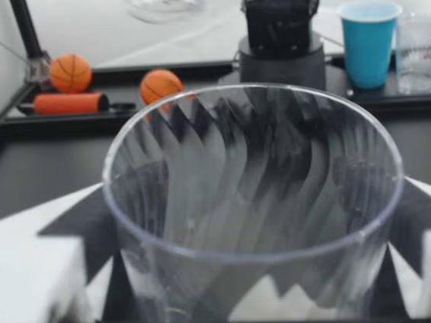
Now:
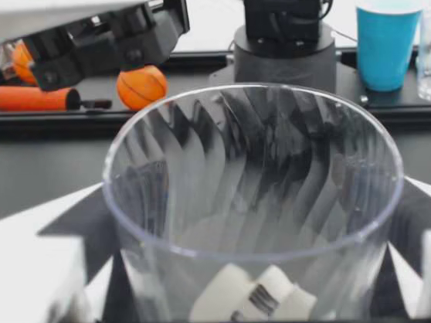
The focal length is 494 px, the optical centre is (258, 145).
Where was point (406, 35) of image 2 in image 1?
[385, 39]
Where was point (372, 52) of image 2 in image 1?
[357, 55]
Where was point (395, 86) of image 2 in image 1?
[378, 83]
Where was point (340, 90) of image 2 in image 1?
[330, 88]
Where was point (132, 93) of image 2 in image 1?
[154, 95]
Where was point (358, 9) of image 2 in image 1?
[342, 20]
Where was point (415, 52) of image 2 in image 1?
[393, 54]
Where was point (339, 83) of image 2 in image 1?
[329, 81]
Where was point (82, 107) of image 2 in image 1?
[110, 108]
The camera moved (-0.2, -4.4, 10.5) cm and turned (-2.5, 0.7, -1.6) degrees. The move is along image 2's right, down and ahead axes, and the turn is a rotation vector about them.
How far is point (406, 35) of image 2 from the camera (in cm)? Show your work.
Match in image 1: (385, 39)
Lens distortion: small
With the camera's turn undone = (385, 39) rotated by (2.5, -0.7, 1.6) degrees = (383, 20)
Parallax in x = 383 - 406 = -23 px
Pixels from centre = 383 - 258 = 125 px
Depth = (focal length * move right - pixels from centre * move ahead) / parallax = (494 * (-0.2) - 125 * 10.5) / (-23) = (-98.8 - 1312.5) / (-23) = -1411.3 / (-23) = 61.4 cm
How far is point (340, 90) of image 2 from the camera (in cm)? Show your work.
Match in image 1: (330, 88)
Lens distortion: small
With the camera's turn undone = (330, 88) rotated by (2.5, -0.7, 1.6) degrees = (326, 68)
Parallax in y = 68 - 90 = -22 px
Pixels from centre = 68 - 145 = -77 px
Depth = (focal length * move down - pixels from centre * move ahead) / parallax = (494 * (-4.4) - (-77) * 10.5) / (-22) = (-2173.6 - (-808.5)) / (-22) = -1365.1 / (-22) = 62.0 cm
